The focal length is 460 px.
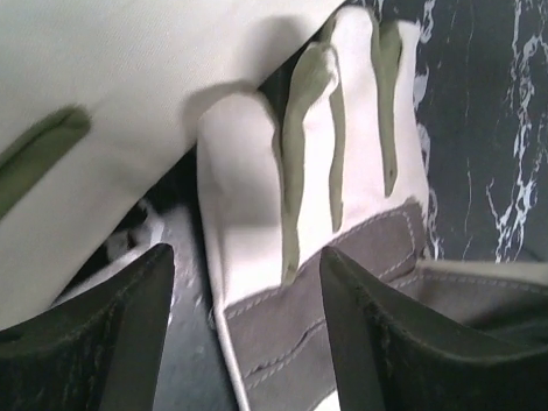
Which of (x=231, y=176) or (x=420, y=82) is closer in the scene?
(x=231, y=176)

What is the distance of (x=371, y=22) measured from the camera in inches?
7.63

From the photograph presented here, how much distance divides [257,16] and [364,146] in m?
0.077

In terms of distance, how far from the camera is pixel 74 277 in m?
0.135

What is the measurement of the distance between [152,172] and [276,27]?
0.228 feet

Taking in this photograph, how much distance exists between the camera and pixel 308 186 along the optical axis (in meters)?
0.184

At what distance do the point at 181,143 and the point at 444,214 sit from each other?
199 millimetres

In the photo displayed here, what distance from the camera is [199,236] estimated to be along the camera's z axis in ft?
0.560

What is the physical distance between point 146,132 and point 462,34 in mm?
208

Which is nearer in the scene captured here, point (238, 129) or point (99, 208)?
point (99, 208)

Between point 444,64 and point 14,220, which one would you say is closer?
point 14,220

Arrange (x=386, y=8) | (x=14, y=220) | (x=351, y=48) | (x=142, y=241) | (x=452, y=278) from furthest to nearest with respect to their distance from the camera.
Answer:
(x=452, y=278)
(x=386, y=8)
(x=351, y=48)
(x=142, y=241)
(x=14, y=220)

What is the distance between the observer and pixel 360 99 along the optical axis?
0.197 metres

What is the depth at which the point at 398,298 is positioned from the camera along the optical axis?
0.101 meters

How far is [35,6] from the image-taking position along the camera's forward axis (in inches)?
4.37

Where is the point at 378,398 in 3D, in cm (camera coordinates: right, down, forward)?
(2.0, 3.6, 8.7)

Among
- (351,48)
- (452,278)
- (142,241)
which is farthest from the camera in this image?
(452,278)

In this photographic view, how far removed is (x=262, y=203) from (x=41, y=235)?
0.078 m

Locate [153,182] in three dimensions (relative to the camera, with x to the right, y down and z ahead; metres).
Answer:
(-0.039, -0.008, 0.146)

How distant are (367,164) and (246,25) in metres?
0.087

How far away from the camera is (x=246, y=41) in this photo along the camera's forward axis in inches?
6.14

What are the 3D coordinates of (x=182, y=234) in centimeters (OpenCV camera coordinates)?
(-3.3, 1.1, 16.5)

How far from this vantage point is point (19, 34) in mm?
110
